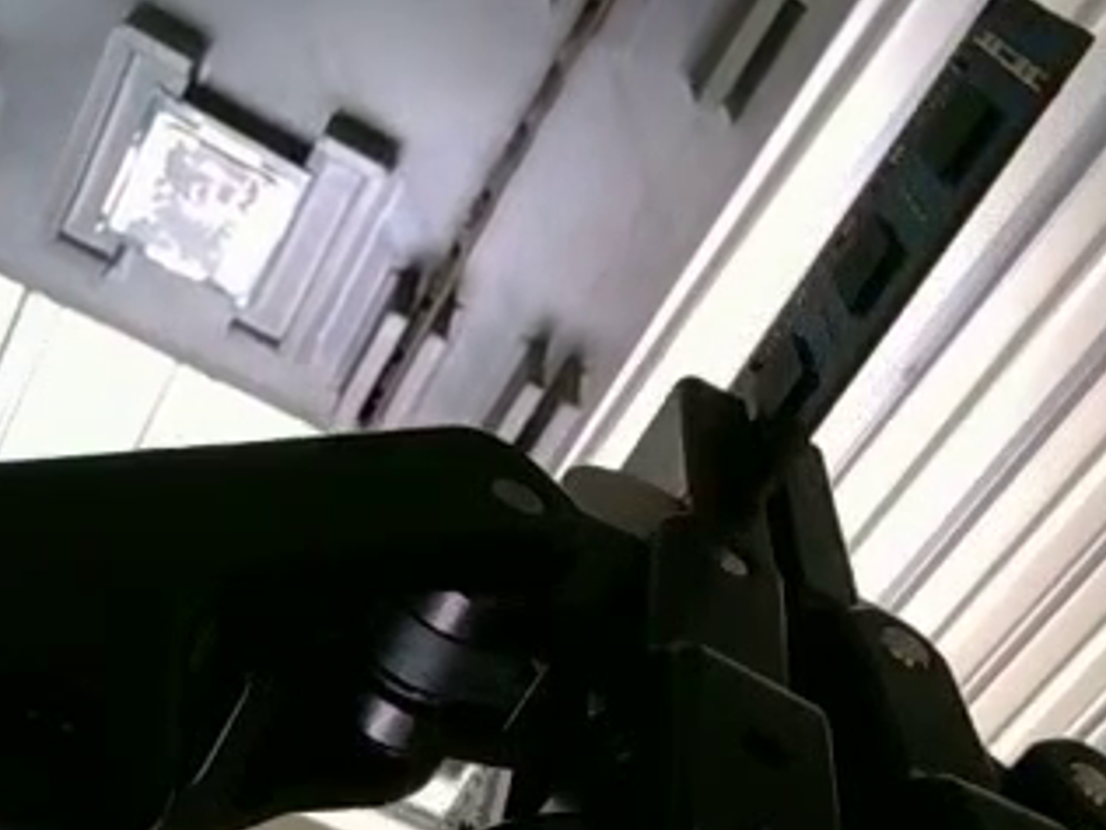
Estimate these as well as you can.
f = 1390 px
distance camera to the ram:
13.6 centimetres
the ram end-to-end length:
4.9 centimetres
